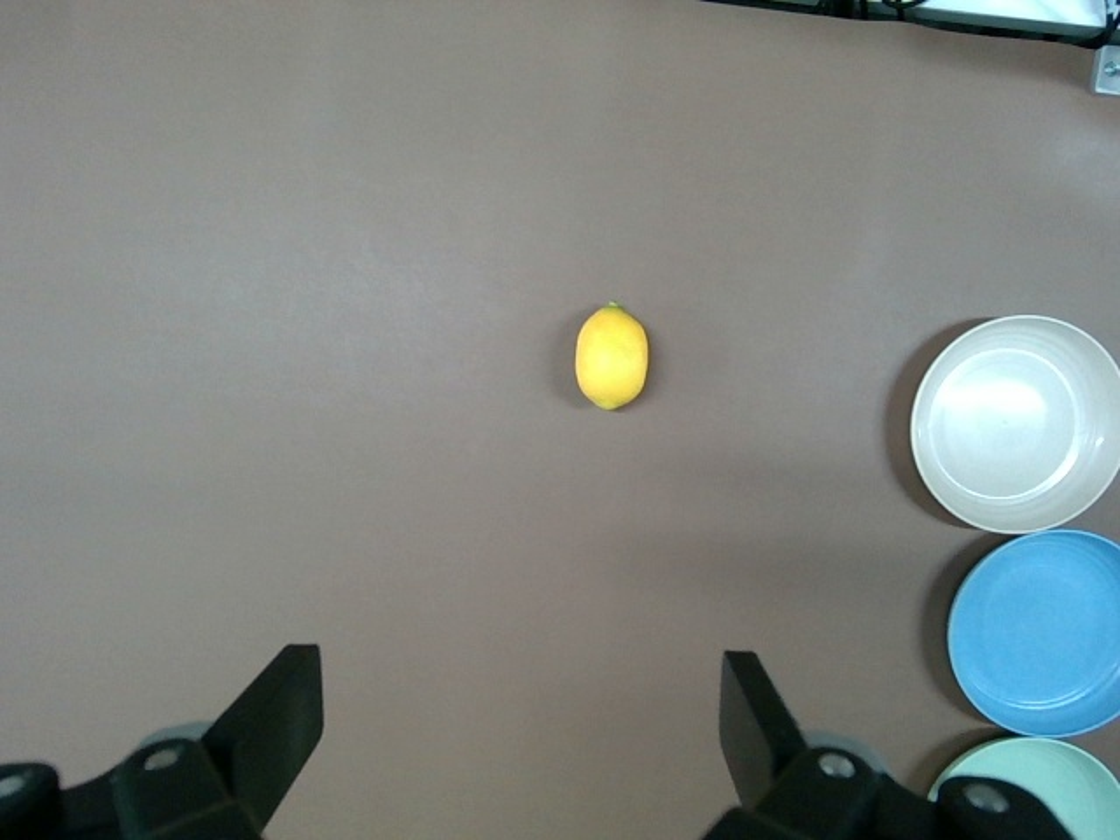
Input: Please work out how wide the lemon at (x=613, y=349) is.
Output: 5.9cm
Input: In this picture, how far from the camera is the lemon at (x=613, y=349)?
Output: 56.6cm
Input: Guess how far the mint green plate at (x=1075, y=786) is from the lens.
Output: 64.2cm
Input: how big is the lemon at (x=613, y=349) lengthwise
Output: 9.1cm
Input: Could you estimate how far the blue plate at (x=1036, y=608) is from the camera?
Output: 63.5cm
